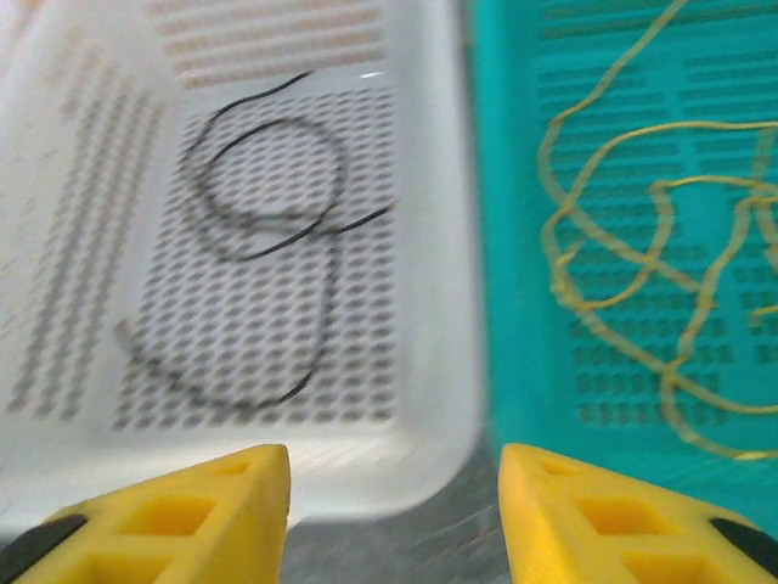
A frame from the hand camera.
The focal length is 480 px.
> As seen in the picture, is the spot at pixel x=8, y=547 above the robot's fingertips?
No.
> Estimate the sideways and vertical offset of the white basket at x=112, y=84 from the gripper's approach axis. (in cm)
Left by 19.8 centimetres, then up by 5.6 centimetres.
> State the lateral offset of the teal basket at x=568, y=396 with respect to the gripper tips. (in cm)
Right by 9.0 centimetres.
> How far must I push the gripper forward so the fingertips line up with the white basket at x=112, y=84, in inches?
11.4 inches.
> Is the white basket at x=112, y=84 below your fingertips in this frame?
No.
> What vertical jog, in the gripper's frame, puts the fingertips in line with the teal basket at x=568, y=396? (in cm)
Down by 8.5 centimetres.
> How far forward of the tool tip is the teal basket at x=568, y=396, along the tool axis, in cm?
12.8 centimetres.
